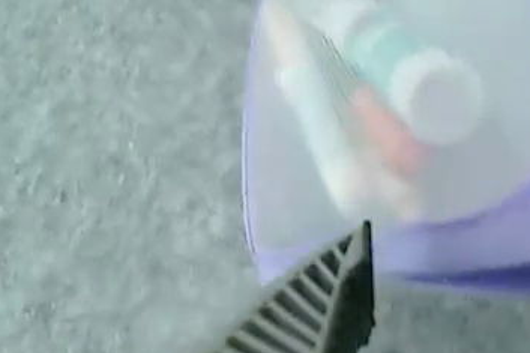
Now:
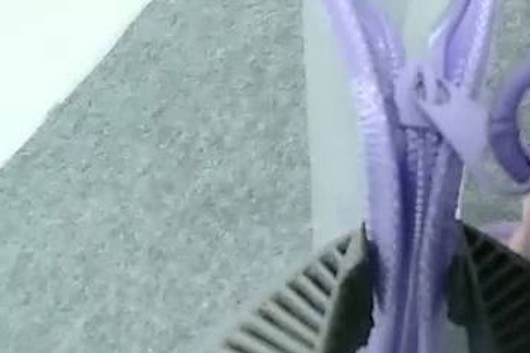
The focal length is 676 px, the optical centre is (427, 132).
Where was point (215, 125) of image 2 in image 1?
out of view
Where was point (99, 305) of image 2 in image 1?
[65, 90]
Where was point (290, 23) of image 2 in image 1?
out of view
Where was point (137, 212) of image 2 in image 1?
out of view
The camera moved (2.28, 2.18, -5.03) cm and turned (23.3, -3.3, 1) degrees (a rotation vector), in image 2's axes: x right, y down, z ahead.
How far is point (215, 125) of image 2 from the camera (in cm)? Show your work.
Match in image 1: out of view, so can't triangulate
Depth ~ 42.1 cm
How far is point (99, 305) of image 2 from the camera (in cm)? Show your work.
Match in image 1: (65, 90)
Lens distortion: small
Corrected for the turn = (65, 90) rotated by (-23.3, 3.3, -1) degrees = (96, 378)
Disparity in y = 378 - 305 = 73 px
Pixels from centre = 378 - 132 = 246 px
Depth = (focal length * move down - pixels from centre * move ahead) / disparity = (676 * 2.18 - 246 * (-5.03)) / 73 = (1473.68 - (-1237.38)) / 73 = 2711.06 / 73 = 37.1 cm
